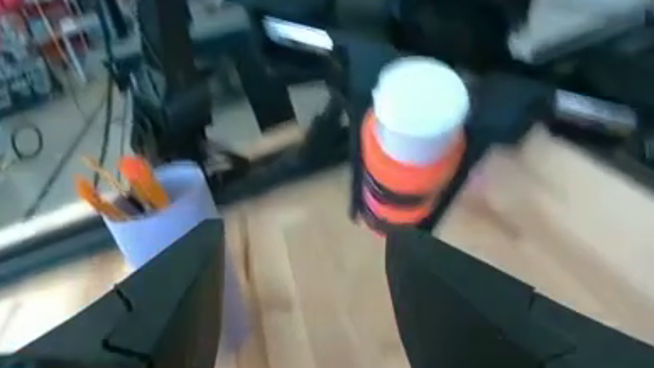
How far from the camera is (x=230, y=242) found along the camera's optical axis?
55.1 centimetres

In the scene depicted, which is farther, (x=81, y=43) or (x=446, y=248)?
(x=81, y=43)

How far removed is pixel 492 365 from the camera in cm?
7.3

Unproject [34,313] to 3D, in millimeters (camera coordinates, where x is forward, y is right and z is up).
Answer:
(534, -299, -133)

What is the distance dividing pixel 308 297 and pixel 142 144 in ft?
0.832

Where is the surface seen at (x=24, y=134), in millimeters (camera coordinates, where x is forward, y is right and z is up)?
(4610, -2726, 443)

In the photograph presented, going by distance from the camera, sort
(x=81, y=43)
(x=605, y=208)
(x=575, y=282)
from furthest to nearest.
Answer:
1. (x=81, y=43)
2. (x=605, y=208)
3. (x=575, y=282)

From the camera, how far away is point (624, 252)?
39.4 cm

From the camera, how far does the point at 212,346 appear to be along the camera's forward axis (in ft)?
0.304

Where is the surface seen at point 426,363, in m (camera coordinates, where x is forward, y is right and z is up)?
(0.092, 0.016, -0.029)

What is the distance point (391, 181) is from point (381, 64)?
7.1 centimetres

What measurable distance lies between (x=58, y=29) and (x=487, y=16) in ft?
16.869

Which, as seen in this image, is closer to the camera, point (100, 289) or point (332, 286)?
point (332, 286)

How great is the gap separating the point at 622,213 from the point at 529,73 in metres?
0.233

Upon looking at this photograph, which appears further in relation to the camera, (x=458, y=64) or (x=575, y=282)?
(x=575, y=282)

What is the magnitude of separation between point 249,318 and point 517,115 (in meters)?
0.282

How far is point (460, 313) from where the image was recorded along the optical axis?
0.079 m

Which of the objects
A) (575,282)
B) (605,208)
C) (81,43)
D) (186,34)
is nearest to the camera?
(575,282)

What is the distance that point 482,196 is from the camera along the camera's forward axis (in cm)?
49.8

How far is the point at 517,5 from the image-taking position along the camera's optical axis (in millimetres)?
234

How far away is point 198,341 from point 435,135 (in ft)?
0.344

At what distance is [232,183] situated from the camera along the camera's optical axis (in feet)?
2.076

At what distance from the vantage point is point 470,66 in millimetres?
245
